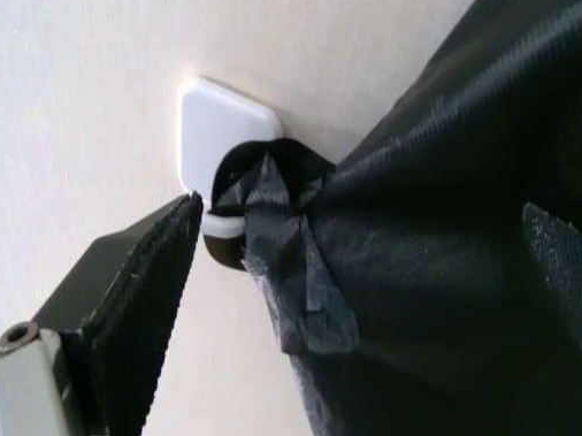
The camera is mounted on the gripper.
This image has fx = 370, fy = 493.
<question>Depth reading at the white wall hook seen at (221, 129) (inches)?</question>
<answer>about 6.8 inches</answer>
<question>Depth reading at point (300, 345) (inches)?</question>
<answer>about 5.9 inches</answer>
<question>Depth reading at point (364, 428) (inches)?</question>
<answer>about 6.2 inches</answer>
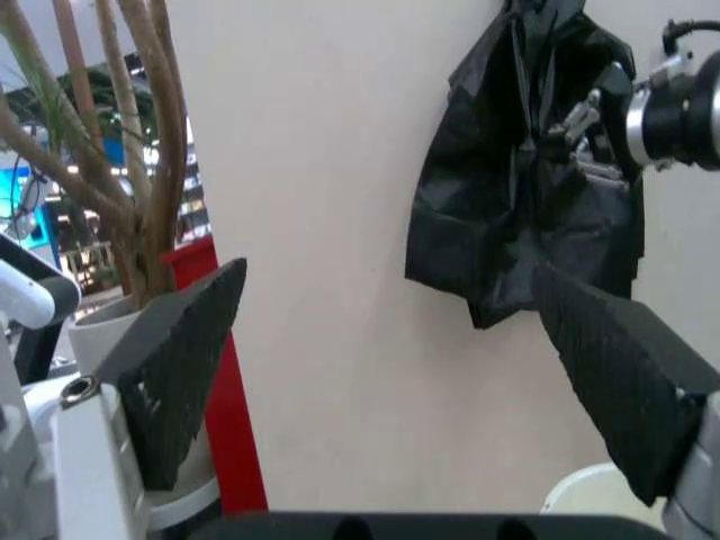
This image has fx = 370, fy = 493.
<question>Depth reading at the plant seen at (137, 149) (inches)?</question>
<answer>about 39.4 inches</answer>
<question>Depth reading at point (172, 255) (inches)?</question>
<answer>about 31.3 inches</answer>
<question>Depth reading at the bag seen at (495, 213) (inches)?</question>
<answer>about 21.7 inches</answer>
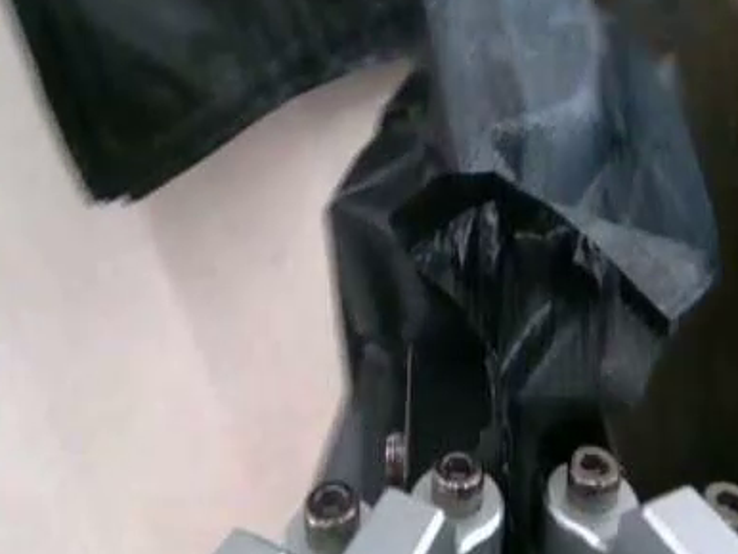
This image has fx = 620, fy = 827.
<question>Depth reading at point (79, 298) (inches)?</question>
<answer>about 15.8 inches</answer>
<question>Depth reading at point (222, 65) (inches)?</question>
<answer>about 12.5 inches</answer>
<question>Depth reading at point (148, 255) (inches)?</question>
<answer>about 15.8 inches</answer>
